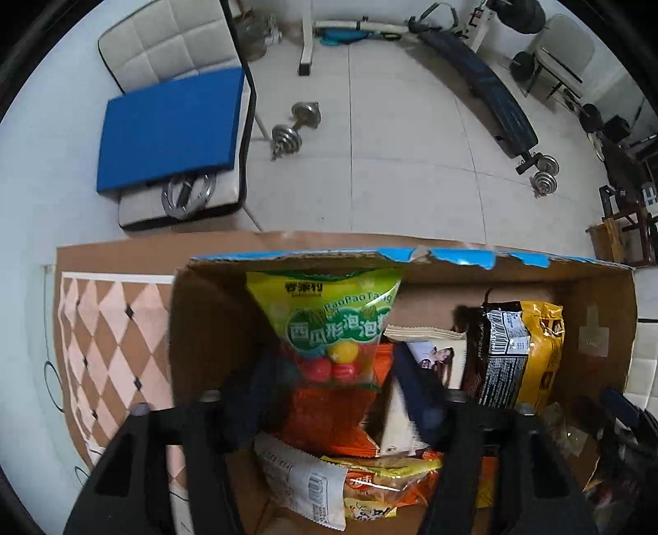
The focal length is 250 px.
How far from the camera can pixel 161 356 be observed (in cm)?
19.6

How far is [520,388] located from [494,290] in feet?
0.290

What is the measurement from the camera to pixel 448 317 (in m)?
0.190

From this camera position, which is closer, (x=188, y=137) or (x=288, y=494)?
(x=288, y=494)

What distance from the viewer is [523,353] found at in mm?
147

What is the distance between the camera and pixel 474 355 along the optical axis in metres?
0.169

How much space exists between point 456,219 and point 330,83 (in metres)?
0.937

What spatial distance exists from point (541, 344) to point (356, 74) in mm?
1464

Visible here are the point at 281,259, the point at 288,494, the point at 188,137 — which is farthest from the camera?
the point at 188,137

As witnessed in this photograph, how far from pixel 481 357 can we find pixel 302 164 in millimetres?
999

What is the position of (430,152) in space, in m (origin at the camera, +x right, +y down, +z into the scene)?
(0.455, -0.586, 0.965)

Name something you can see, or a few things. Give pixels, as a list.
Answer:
- checked tablecloth [102, 350]
- open cardboard box [206, 329]

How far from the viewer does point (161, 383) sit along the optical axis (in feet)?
0.637

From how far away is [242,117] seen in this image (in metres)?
0.503

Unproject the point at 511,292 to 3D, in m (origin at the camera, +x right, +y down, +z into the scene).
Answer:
(0.166, 0.009, 0.187)

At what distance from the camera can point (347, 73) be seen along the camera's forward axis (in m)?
1.020

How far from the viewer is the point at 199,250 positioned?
0.200 metres

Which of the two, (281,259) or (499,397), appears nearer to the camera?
(281,259)
